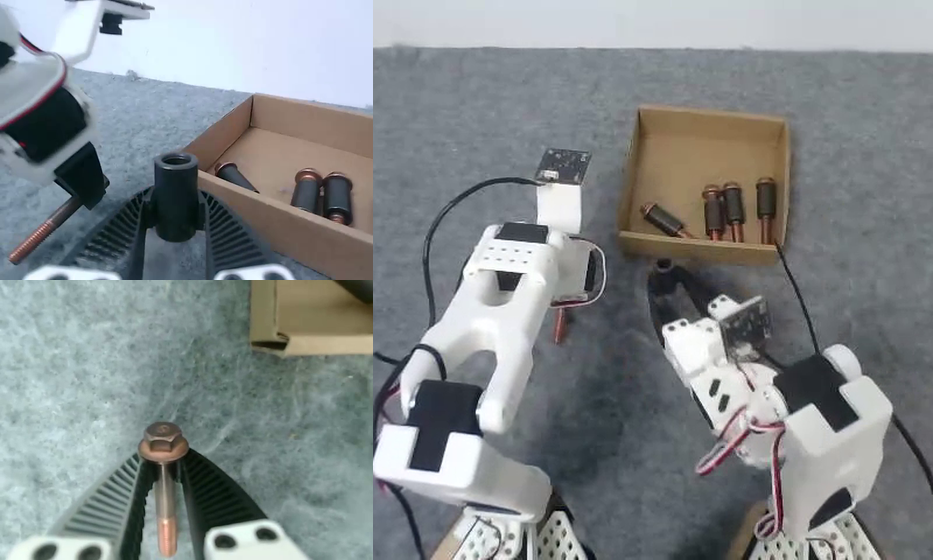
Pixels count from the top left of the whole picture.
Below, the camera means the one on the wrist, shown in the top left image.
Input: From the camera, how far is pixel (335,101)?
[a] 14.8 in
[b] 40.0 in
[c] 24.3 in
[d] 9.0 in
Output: [a] 14.8 in
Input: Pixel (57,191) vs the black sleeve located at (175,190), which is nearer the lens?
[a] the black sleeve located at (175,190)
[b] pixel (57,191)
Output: [a] the black sleeve located at (175,190)
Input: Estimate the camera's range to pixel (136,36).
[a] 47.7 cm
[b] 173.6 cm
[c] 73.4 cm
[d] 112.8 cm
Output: [a] 47.7 cm
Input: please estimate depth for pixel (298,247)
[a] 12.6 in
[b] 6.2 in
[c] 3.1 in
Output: [b] 6.2 in
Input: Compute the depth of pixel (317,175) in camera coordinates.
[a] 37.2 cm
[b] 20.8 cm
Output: [b] 20.8 cm
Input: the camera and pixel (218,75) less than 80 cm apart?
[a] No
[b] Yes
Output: [b] Yes
